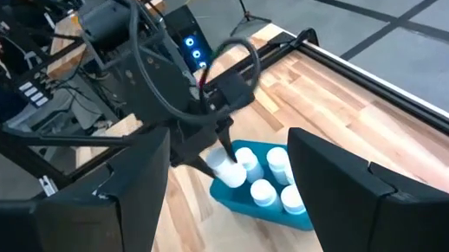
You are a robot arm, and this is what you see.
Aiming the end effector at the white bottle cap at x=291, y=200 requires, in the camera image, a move down.
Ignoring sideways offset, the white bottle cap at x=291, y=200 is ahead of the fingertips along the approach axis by 9.9 inches.
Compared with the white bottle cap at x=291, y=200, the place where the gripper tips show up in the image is higher.
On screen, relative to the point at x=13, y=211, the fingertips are higher.
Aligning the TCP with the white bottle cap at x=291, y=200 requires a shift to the right.
